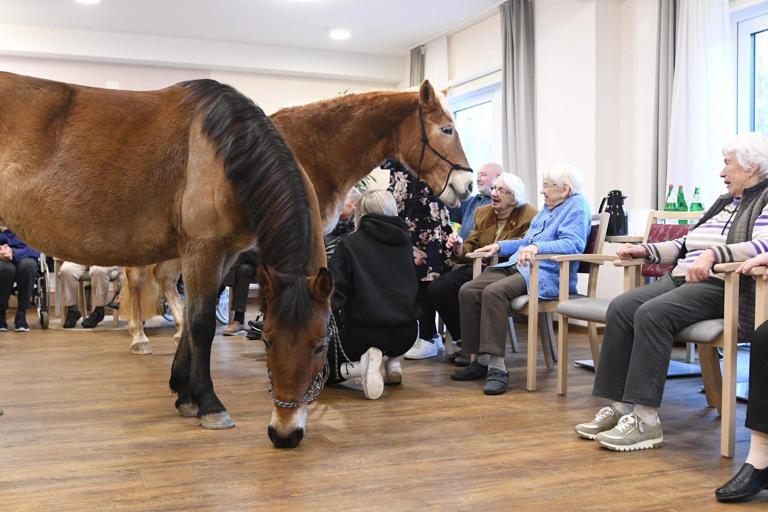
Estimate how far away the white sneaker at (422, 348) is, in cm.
478.7
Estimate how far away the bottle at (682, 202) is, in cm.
447.4
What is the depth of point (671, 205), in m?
4.333
